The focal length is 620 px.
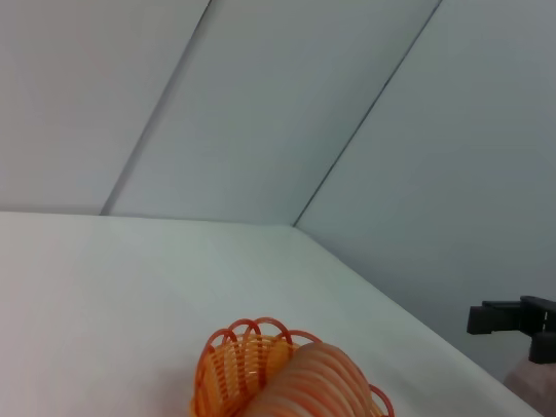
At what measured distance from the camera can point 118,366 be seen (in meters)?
0.376

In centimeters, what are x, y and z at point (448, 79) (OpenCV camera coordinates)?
(21.4, -16.2, 80.1)

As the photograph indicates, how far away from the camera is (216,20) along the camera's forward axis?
1.732 ft

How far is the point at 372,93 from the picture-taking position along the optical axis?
32.54 inches

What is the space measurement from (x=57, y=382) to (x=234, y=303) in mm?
226

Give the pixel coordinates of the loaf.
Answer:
(305,404)

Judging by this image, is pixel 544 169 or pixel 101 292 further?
pixel 544 169

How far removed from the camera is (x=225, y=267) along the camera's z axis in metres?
0.608

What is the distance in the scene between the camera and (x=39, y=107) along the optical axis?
1.469ft

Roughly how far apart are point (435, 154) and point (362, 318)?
0.821 feet

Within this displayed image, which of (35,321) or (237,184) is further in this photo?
(237,184)

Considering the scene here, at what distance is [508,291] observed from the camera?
0.791 metres

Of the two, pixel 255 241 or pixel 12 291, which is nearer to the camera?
pixel 12 291

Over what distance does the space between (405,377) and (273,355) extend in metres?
0.247

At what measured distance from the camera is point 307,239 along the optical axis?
2.861ft

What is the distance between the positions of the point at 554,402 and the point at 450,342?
8.961ft

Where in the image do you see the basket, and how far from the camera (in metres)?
[213,379], 0.370 metres

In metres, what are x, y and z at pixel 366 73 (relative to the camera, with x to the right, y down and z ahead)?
(0.109, -0.167, 0.779)

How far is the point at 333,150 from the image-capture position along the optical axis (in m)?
0.840
